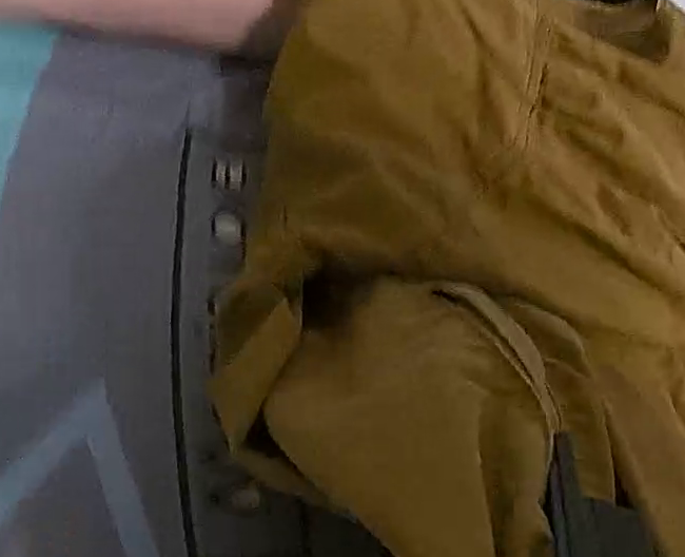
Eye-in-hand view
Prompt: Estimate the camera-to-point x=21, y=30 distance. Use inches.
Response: roughly 9.4 inches

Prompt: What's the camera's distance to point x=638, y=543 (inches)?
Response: roughly 3.2 inches

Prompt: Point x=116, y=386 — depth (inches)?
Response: roughly 7.4 inches

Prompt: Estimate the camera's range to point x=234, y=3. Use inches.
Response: roughly 10.5 inches

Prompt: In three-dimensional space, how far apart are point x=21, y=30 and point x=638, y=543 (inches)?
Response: roughly 11.0 inches

